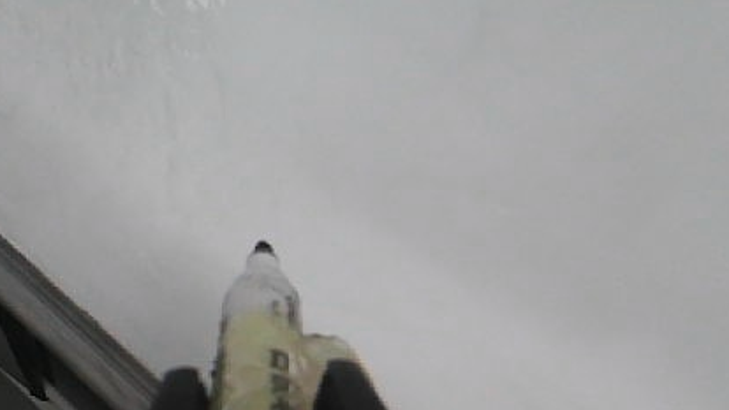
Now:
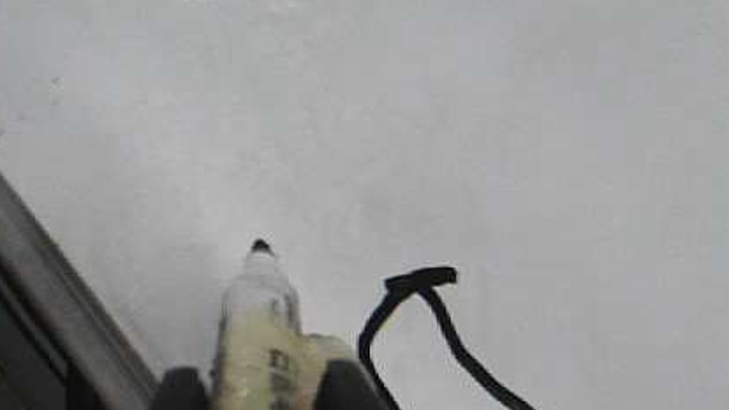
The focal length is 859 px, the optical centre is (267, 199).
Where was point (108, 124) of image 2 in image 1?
out of view
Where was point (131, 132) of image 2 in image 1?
out of view
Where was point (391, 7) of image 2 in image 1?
out of view
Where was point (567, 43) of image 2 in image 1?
out of view
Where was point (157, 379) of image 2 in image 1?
out of view
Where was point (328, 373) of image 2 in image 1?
on the gripper
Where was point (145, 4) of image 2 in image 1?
out of view
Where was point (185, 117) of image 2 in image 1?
out of view
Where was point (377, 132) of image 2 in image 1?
out of view
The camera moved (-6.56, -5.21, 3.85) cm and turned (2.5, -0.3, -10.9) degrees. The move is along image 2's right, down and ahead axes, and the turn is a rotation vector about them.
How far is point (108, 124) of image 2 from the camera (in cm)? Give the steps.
Match in image 1: out of view, so can't triangulate
Estimated depth ≈ 30.3 cm
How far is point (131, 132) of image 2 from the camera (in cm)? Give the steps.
Match in image 1: out of view, so can't triangulate
Estimated depth ≈ 29.8 cm
